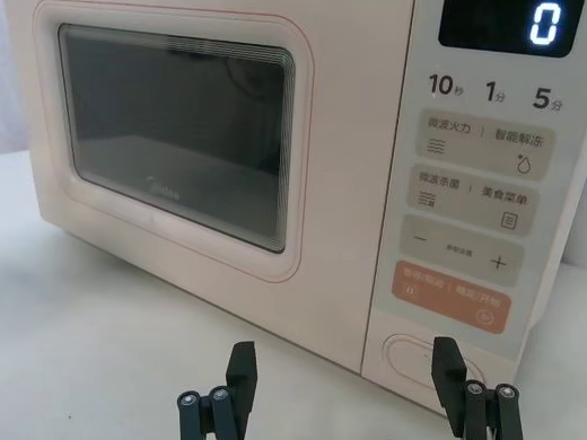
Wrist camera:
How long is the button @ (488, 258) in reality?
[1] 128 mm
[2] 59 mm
[2] 59 mm
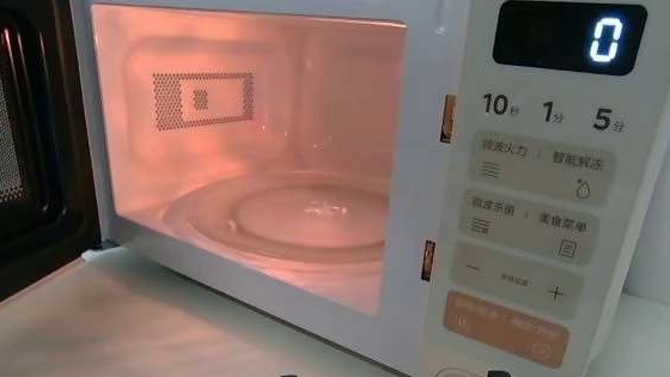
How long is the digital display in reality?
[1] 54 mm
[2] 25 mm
[1] 54 mm
